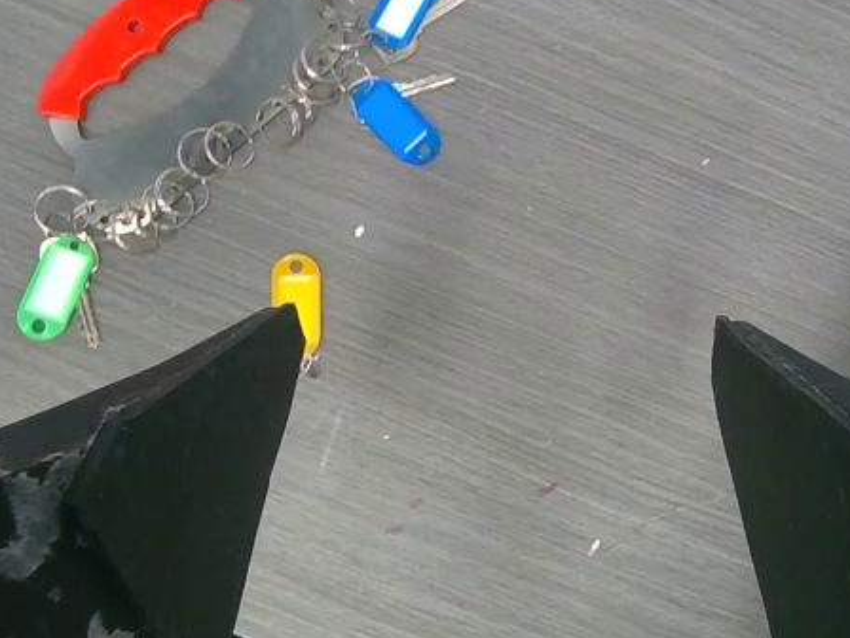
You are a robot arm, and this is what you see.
To nest the green-tagged key at (67, 262) onto the blue-tagged key at (395, 21), which horizontal direction must the green-tagged key at (67, 262) move as the camera sees it: left or right?
right
To carry the green-tagged key at (67, 262) over to the silver key at (446, 2), should the arm head toward the left side of the frame?
no
